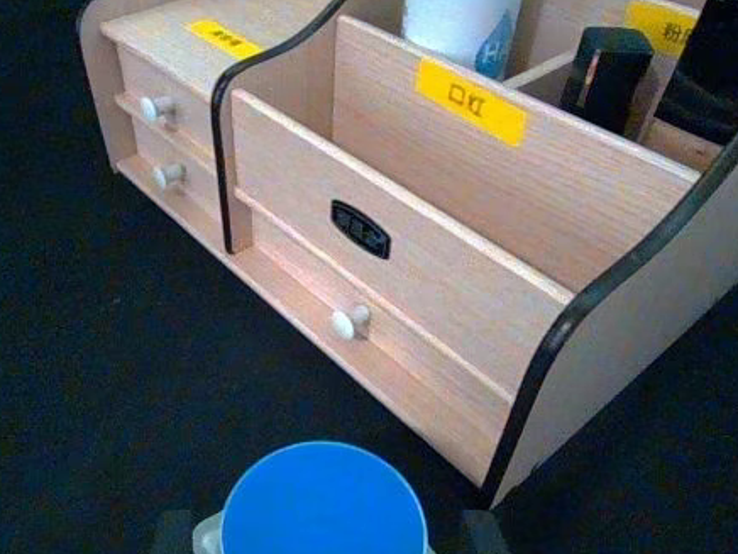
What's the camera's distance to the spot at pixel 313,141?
About 9.5 in.
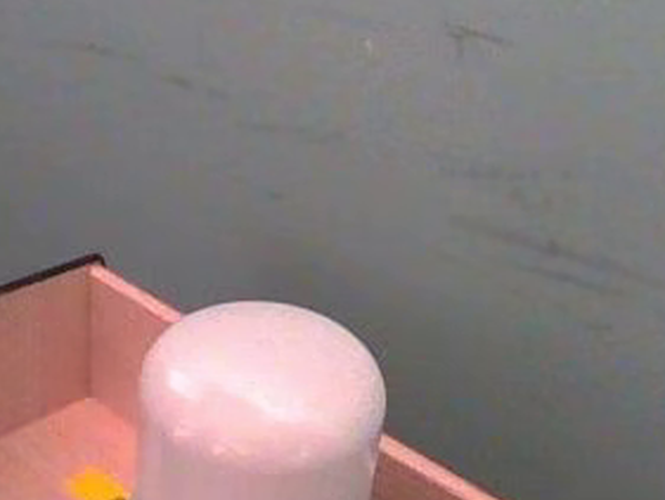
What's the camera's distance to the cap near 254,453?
About 4.5 in.
